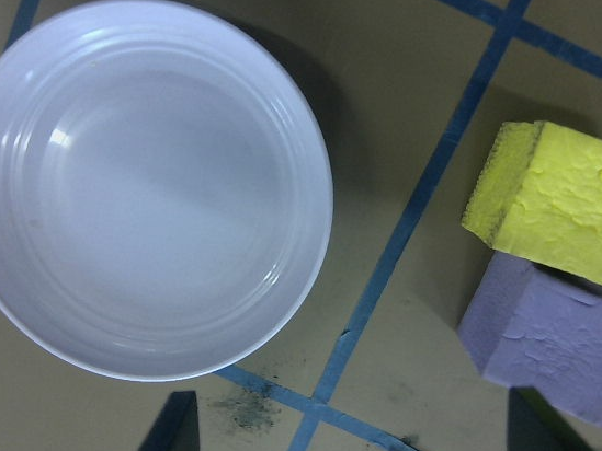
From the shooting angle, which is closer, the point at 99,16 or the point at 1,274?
the point at 99,16

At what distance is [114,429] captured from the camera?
1.036 feet

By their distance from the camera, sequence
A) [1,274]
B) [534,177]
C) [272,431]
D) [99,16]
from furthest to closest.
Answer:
[272,431] > [1,274] > [99,16] > [534,177]

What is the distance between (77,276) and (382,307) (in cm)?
17.4

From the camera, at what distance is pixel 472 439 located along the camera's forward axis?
11.76 inches

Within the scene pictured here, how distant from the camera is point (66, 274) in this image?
0.291 metres

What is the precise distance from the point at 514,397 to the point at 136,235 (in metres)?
0.217

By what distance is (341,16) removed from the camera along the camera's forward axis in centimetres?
26.4

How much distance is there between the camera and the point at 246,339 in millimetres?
276

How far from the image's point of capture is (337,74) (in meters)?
0.269

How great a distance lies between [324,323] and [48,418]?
182mm

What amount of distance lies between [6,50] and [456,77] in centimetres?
23.1

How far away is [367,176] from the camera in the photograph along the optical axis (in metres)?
0.277

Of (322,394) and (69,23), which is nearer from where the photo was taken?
(69,23)

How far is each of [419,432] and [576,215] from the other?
0.527 ft

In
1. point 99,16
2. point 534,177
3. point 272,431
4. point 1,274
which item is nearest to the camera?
point 534,177

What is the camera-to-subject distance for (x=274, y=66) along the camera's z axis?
0.245 meters

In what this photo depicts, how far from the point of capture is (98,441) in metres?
0.318

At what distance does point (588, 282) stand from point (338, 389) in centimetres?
14.8

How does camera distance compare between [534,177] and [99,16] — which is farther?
[99,16]

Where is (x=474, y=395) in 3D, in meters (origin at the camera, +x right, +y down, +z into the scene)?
(0.100, 0.099, 0.294)

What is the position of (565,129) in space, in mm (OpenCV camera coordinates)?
(110, -40, 208)

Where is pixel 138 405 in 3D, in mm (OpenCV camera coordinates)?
(-98, 109, 312)
